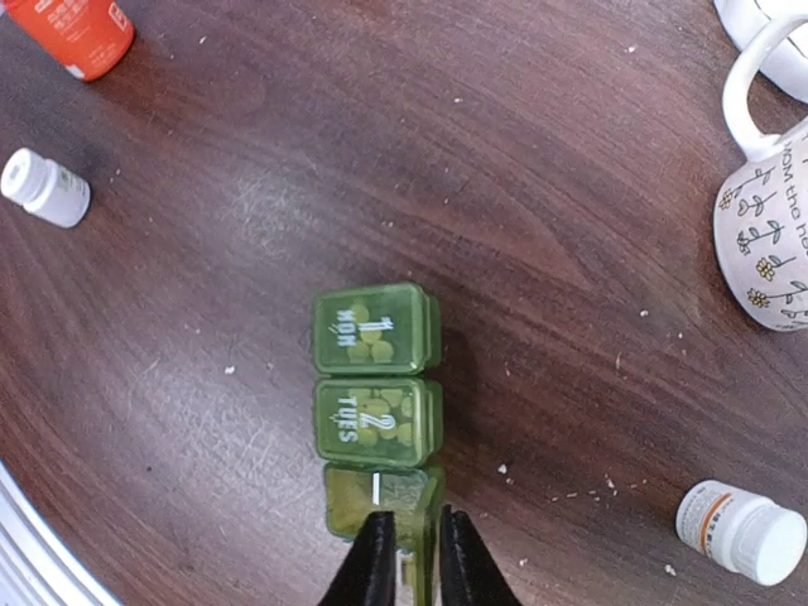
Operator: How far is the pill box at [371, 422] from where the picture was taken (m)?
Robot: Estimated at 0.120 m.
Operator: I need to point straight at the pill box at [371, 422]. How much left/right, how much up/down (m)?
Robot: Approximately 0.013 m left and 0.007 m up.
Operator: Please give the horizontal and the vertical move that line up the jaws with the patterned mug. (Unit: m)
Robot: Adjust 0.140 m right and 0.070 m up.
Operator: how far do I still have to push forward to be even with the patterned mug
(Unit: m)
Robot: About 0.072 m.
